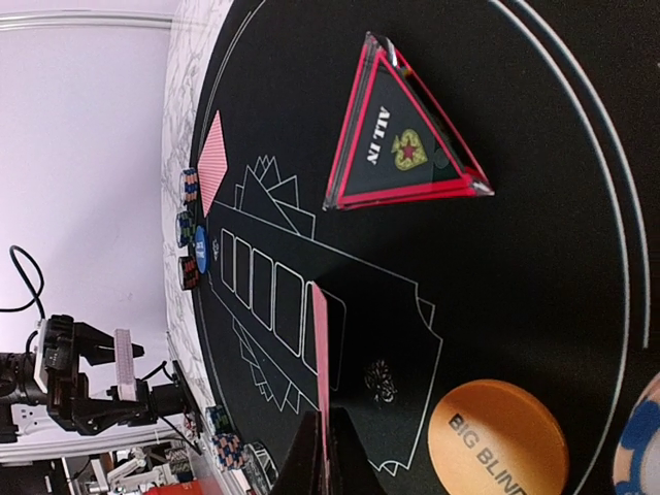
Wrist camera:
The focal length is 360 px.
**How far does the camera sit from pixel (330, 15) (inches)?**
About 5.5 inches.

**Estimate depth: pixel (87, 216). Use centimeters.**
About 64.5 centimeters.

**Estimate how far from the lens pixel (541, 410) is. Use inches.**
About 2.8 inches.

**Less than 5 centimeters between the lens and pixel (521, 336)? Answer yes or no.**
No.

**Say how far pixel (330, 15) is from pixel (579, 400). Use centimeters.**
About 17.0 centimeters.

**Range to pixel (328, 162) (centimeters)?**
About 14.9 centimeters.

